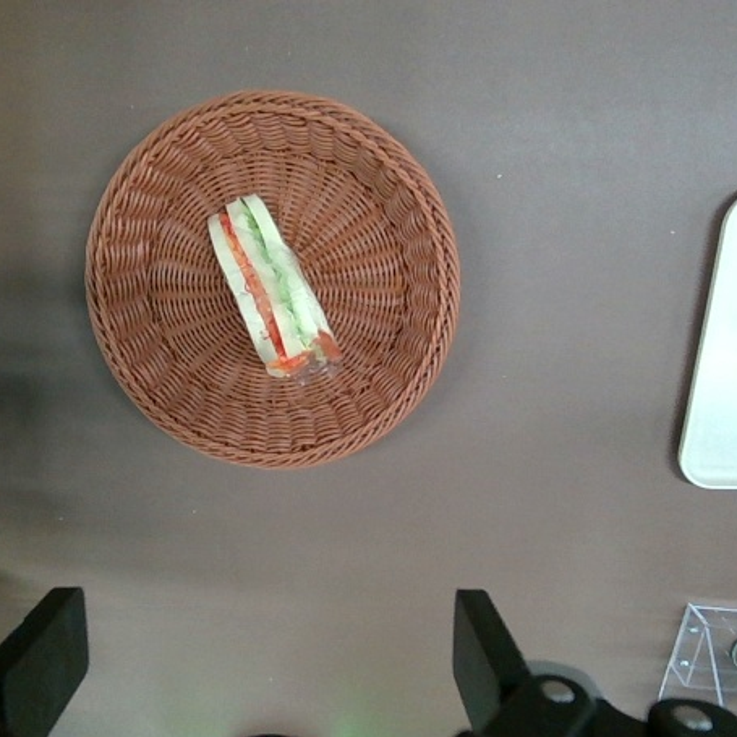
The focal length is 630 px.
What gripper opening do I need for the sandwich?
[A] 2.0 in [B] 1.0 in
Answer:
A
Farther one, the sandwich or the basket?
[A] the sandwich [B] the basket
Answer:
B
the basket how wide
[A] 19.9 in [B] 11.5 in
Answer:
B
